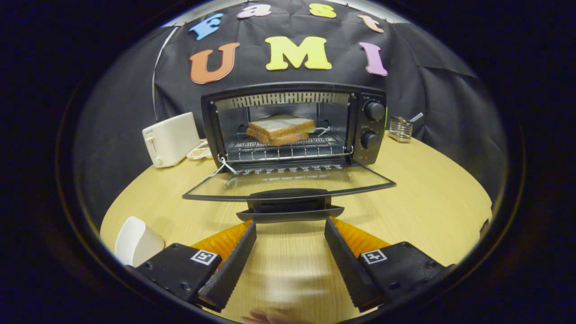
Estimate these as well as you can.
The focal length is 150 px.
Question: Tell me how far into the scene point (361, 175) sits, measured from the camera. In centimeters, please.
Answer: 27.6

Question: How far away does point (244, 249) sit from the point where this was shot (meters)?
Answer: 0.098

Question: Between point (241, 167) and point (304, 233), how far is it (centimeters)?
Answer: 18.7

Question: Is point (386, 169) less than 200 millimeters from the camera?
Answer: nope

